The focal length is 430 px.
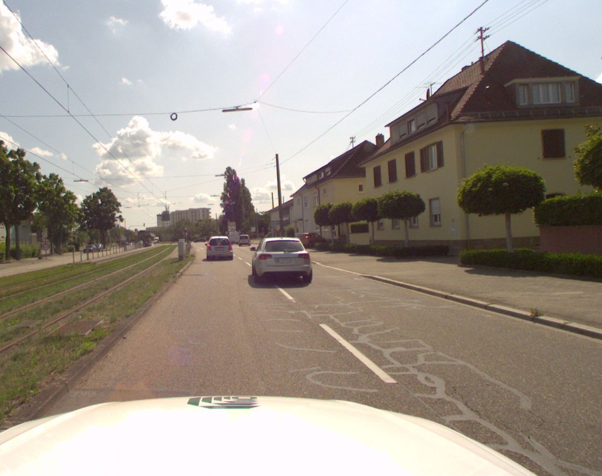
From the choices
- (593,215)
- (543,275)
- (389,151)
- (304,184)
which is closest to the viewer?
(543,275)

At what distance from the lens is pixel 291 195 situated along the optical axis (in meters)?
60.2

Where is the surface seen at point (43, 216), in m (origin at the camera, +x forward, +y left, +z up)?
(63.80, 42.91, 3.48)

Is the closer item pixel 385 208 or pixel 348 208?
pixel 385 208

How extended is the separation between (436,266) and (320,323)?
1108 cm

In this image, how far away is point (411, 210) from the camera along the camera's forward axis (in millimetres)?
23620

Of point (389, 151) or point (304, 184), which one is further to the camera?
point (304, 184)

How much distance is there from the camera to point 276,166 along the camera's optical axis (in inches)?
1962

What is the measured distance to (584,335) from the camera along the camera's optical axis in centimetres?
697

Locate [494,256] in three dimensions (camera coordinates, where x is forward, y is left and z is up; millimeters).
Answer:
(15757, -6162, -604)

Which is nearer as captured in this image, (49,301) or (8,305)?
(8,305)

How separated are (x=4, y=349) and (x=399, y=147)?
2680 centimetres

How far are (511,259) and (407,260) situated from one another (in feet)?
21.6

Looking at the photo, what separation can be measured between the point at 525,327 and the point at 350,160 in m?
39.0

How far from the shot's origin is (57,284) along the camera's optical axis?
14505 millimetres

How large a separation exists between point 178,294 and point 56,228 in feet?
220

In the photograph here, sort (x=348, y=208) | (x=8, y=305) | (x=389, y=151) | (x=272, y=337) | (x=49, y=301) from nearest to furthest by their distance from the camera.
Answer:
(x=272, y=337) → (x=8, y=305) → (x=49, y=301) → (x=389, y=151) → (x=348, y=208)

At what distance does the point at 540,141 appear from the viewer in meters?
24.7

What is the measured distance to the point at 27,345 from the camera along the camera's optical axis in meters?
5.79

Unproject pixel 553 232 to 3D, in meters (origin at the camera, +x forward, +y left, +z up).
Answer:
(18.14, -9.07, 0.19)

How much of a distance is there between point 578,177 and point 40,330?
1310 cm

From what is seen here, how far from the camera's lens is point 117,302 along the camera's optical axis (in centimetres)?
979

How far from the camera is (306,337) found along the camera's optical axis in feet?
21.5
